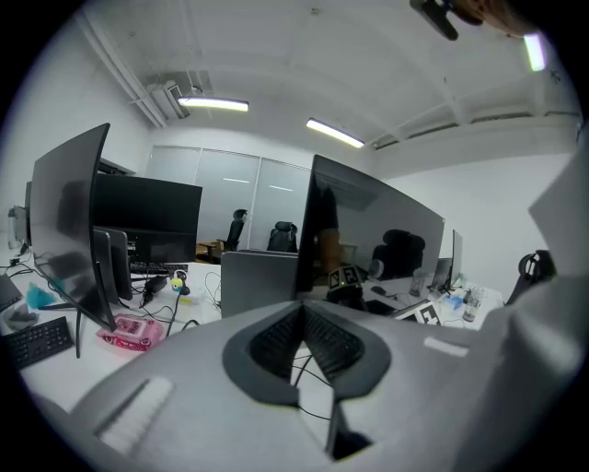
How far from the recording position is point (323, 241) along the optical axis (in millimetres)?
235

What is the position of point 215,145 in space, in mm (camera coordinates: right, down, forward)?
(-1568, -1714, 2163)

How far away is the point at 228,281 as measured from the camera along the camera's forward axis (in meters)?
0.321

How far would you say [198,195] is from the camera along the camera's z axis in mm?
548

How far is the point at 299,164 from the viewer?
2.719 meters

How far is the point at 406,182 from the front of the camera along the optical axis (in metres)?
2.449

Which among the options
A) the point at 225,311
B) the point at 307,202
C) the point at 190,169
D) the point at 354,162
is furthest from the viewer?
the point at 354,162

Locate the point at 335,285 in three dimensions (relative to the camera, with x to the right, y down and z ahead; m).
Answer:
(0.073, 0.099, 0.254)

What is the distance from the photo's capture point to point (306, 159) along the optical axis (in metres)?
2.753

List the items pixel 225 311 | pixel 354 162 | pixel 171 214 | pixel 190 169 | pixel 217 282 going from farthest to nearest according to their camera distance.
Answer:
pixel 354 162, pixel 190 169, pixel 217 282, pixel 171 214, pixel 225 311

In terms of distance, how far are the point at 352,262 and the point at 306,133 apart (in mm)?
3340

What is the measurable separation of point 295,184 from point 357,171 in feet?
8.738

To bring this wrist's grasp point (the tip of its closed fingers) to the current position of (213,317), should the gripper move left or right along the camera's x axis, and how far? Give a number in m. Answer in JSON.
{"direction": "left", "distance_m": 0.288}

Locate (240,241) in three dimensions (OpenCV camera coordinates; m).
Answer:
(-1.072, 0.127, 2.499)

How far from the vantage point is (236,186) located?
7.827 ft

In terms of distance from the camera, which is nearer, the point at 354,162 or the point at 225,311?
the point at 225,311

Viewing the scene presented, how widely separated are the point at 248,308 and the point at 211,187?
8.575 feet

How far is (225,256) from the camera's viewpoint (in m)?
0.314

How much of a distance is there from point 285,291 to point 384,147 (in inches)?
172.33

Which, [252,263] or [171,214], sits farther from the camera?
[171,214]

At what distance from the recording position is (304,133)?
8.734ft

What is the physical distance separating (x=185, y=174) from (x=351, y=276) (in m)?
3.069

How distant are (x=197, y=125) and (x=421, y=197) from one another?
465.6cm

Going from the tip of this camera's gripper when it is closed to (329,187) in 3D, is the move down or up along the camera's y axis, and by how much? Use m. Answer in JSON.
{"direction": "up", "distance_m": 0.133}

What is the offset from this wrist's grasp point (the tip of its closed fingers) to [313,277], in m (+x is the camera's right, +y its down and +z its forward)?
(0.020, 0.024, 0.128)

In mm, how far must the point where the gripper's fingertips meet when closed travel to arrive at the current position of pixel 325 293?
158

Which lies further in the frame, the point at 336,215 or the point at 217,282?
the point at 217,282
